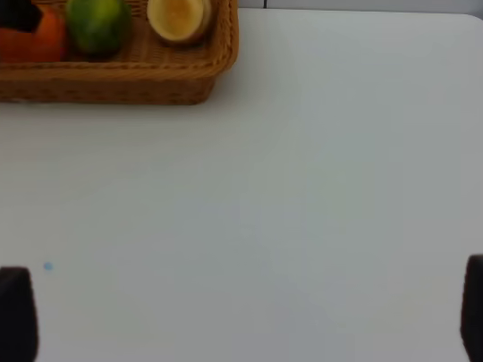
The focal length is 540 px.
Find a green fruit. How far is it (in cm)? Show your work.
Pixel: (99, 21)
Edges: (66, 21), (131, 21)
Apparent size = 131 - 66 = 65 px
Real size ≈ 6.6 cm
Depth = focal length * real size / apparent size = 540 * 6.6 / 65 = 54.8 cm
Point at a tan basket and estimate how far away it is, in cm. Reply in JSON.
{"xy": [148, 71], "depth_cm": 47.0}
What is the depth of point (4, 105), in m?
0.534
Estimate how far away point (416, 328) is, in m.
0.383
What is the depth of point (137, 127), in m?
0.515
